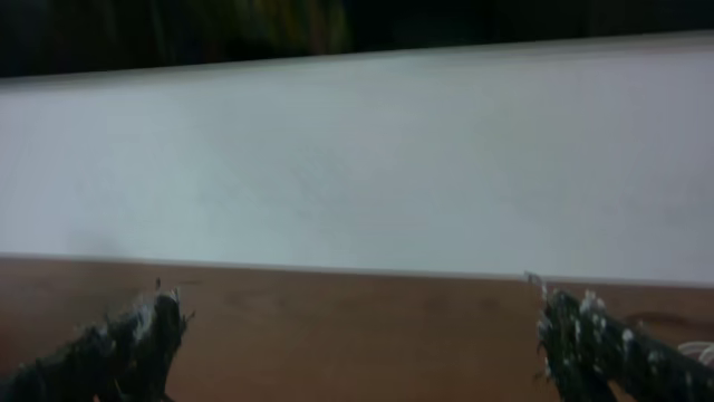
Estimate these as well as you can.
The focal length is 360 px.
From the camera, how far is the point at (384, 199)? (in inches) Format: JSON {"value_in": 24.9}
Which is closer to the camera if you compare the point at (648, 133) and the point at (218, 118)? Format: JSON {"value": "point at (648, 133)"}
What depth would a depth sensor at the camera report for the point at (466, 128)? (in inches) Format: JSON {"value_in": 22.5}
Compared to the point at (521, 363), how much farther from the lens is the point at (40, 133)? (in inches) Format: JSON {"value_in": 10.5}
For this image, determine the depth of the point at (493, 295). (in inches) Format: JSON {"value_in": 23.0}
